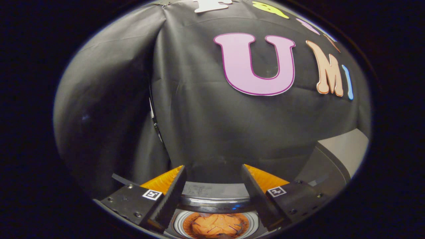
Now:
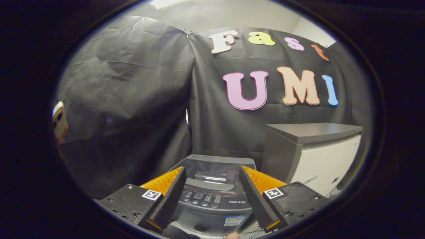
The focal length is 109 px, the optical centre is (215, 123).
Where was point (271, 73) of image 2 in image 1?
[298, 45]
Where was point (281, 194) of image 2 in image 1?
on the gripper
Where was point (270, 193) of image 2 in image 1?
on the gripper
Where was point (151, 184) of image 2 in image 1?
on the gripper
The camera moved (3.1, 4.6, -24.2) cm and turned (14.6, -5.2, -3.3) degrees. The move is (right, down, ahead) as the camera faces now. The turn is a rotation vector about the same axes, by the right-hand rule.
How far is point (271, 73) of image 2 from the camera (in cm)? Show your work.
In image 1: (298, 45)
Lens distortion: too large to triangulate
Depth by eye ≈ 48.6 cm
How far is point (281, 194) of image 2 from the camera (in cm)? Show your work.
In image 1: it moves with the camera, so can't triangulate
Depth by eye ≈ 5.9 cm
